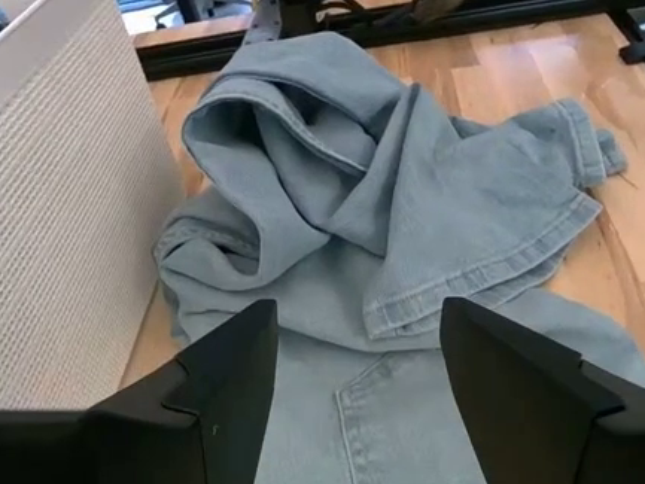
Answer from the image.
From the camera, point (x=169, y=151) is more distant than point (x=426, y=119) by 0.095 m.
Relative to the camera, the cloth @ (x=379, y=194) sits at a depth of 0.324 m.
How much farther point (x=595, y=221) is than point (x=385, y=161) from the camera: 0.056 m.
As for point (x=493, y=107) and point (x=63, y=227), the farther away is point (x=493, y=107).
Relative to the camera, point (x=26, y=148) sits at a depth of 0.257 m.
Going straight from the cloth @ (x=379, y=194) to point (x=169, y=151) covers 0.229 m.
